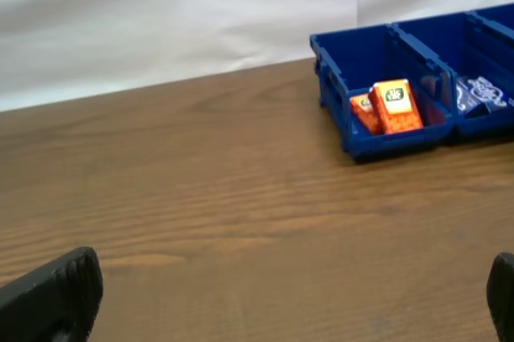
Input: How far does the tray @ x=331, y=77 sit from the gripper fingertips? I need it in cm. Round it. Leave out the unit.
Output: 32
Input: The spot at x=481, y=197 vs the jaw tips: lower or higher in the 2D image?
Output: higher
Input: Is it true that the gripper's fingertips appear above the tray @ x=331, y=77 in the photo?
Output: no
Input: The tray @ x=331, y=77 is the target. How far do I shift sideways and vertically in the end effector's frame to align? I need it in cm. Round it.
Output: right 2; down 6
